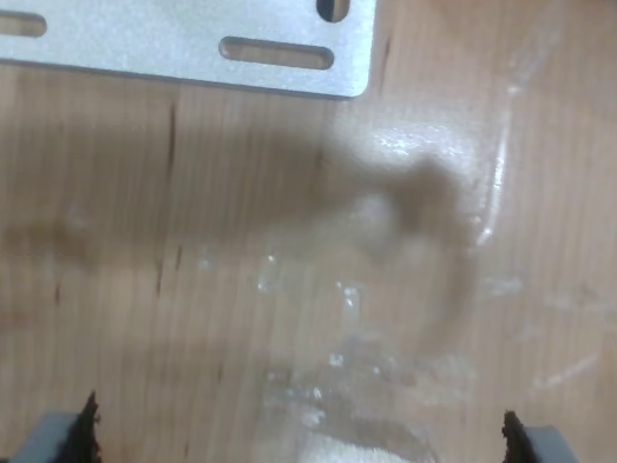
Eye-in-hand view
Pixel (352, 397) has a depth from the camera of 21.2 centimeters.
The slotted aluminium plate seen at (153, 27) has a depth from the camera of 19.3 centimeters.
Pixel (418, 202) has a depth from the camera of 20.7 centimeters.
Pixel (366, 14) has a depth from the camera of 19.6 centimeters.
Pixel (579, 268) has a depth from the camera of 21.4 centimeters.
Pixel (168, 321) has a depth from the camera of 20.5 centimeters.
A straight line from pixel (366, 14) to the slotted aluminium plate seen at (153, 27) would be 5.7 centimeters long.
distance from pixel (124, 43) to pixel (352, 397) is roughly 11.8 centimeters
